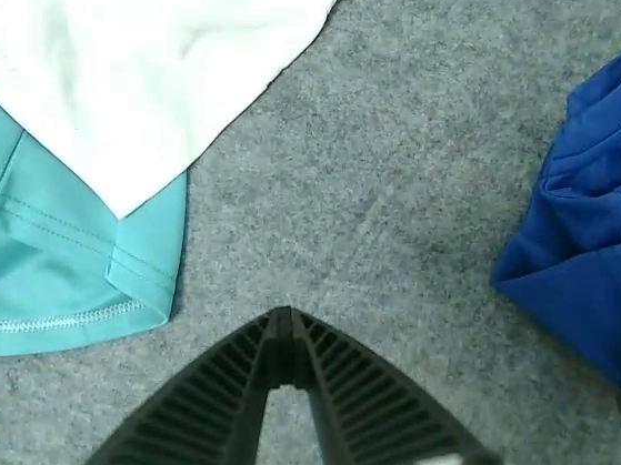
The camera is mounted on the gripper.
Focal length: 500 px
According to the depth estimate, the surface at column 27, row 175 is 24.2 centimetres from the camera.
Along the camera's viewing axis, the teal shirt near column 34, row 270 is 25.8 centimetres out.
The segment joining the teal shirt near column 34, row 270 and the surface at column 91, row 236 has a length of 3.4 centimetres.
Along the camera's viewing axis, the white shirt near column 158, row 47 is 24.9 centimetres out.
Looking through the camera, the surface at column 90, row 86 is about 24.3 centimetres away.
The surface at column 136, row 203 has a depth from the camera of 25.6 centimetres.
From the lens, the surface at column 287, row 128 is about 26.5 centimetres away.
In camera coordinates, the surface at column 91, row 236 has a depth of 25.6 centimetres.
